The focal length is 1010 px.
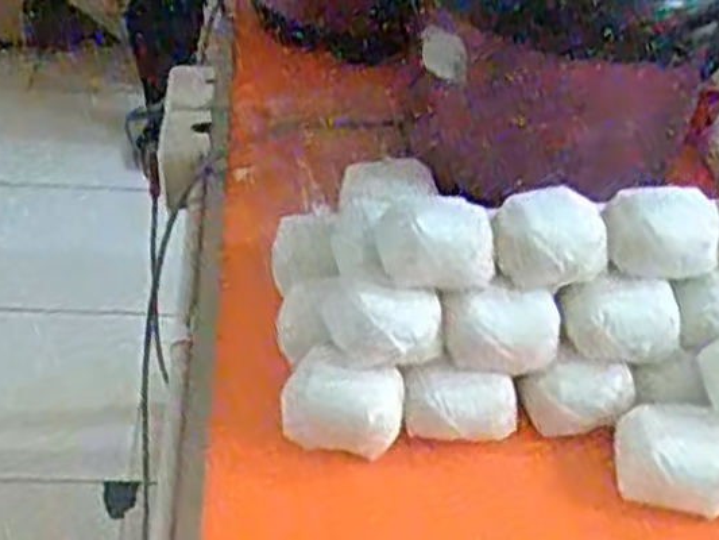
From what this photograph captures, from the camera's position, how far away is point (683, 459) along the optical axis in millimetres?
724

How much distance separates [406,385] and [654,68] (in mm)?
404

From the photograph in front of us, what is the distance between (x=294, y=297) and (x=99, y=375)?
0.18m

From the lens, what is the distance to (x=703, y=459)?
72.3 centimetres

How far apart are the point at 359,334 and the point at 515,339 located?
4.64 inches

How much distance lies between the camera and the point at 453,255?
2.434ft

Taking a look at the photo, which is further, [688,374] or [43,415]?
[688,374]

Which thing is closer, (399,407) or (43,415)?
(43,415)

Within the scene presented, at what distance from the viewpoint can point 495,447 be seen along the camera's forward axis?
0.75m

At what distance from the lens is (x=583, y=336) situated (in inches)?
29.68

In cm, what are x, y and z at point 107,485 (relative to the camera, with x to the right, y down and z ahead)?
(-17.5, 14.9, 69.7)

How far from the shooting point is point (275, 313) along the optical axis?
0.80m

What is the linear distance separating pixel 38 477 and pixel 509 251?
37.0cm

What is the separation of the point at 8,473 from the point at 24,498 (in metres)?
0.02

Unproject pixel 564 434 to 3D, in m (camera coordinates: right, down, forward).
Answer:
(0.153, 0.122, 0.755)

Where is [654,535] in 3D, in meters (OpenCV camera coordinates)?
(0.214, 0.192, 0.735)

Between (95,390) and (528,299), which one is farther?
(528,299)

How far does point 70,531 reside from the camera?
70.5 cm

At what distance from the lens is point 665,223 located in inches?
30.30

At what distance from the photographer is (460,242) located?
2.441 ft

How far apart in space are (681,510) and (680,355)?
0.371ft
